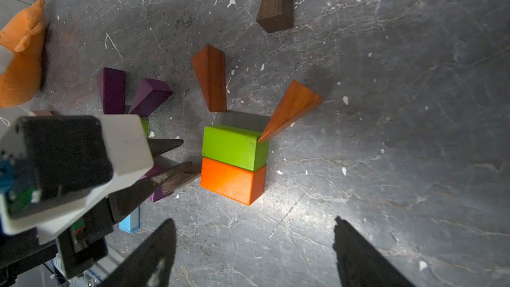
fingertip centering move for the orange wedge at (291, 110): 1 inch to the right, 1 inch up
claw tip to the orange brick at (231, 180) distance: 4 inches
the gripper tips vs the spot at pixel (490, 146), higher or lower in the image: lower
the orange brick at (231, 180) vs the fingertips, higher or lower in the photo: higher
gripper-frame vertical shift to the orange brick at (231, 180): down: 2 inches
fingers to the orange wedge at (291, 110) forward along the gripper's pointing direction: 3 inches
